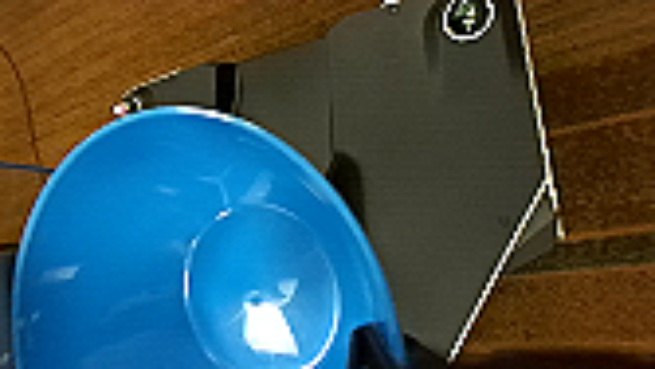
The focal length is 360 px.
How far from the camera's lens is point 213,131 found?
5.25 inches

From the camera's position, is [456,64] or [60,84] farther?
[60,84]

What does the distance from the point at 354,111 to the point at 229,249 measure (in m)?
0.313

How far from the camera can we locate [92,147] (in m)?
0.139

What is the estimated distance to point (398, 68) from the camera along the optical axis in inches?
17.22

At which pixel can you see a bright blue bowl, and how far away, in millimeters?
[194, 264], 183 millimeters

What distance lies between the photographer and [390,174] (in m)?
0.422

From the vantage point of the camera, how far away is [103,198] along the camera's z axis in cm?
15.5

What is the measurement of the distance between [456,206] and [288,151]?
11.97 inches

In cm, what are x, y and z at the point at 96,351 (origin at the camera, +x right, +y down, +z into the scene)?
(-10.4, 7.5, 15.9)

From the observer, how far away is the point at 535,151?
363 mm

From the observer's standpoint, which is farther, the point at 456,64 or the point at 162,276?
the point at 456,64

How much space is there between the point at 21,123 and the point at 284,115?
3.332 feet

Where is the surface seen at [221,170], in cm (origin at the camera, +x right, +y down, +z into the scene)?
(-4.7, -0.6, 15.7)

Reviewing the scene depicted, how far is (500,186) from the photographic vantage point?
0.371m

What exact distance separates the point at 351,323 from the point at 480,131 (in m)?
0.309

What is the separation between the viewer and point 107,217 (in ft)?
0.522

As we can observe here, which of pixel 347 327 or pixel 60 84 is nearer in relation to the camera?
pixel 347 327
